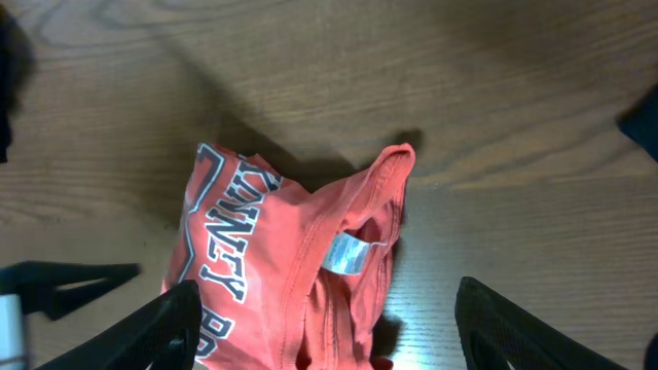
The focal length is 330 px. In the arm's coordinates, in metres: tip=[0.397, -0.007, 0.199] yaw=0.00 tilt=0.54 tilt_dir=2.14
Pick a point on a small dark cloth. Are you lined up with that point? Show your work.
Small dark cloth: at (638, 122)
Where the gripper would land: (399, 230)
Offset right in the picture ≈ 0.169 m
Offset up in the picture ≈ 0.082 m
Picture right, in the arm's axes = (cos(yaw), sin(yaw)) = (cos(0.00), sin(0.00)) = (1.000, 0.000)
Picture up, in the arm's axes = (-sin(yaw), cos(yaw)) = (0.000, 1.000)
Move = offset right × picture right + offset up × picture up = 0.169 × (1.000, 0.000) + 0.082 × (0.000, 1.000) = (0.169, 0.082) m
Target = tip + move = (0.397, -0.007) + (0.169, 0.082) = (0.566, 0.075) m
Length of the move = √(0.169² + 0.082²) = 0.188 m
Lined up (within 0.02 m)? 0.188 ≥ 0.02, so no
